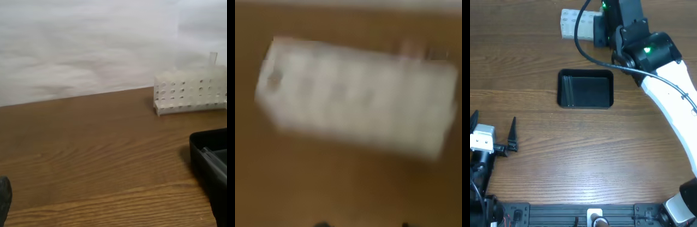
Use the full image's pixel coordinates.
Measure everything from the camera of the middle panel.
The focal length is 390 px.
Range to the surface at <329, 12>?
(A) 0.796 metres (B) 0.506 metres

(B) 0.506 metres

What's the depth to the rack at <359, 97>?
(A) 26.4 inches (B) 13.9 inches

(B) 13.9 inches

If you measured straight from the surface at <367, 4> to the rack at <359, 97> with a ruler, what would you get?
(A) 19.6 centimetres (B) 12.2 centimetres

(A) 19.6 centimetres

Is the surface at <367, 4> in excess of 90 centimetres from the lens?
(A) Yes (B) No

(B) No

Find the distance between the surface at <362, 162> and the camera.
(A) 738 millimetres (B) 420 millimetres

(B) 420 millimetres

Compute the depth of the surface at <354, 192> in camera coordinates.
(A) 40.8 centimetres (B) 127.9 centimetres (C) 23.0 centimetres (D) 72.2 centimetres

(A) 40.8 centimetres

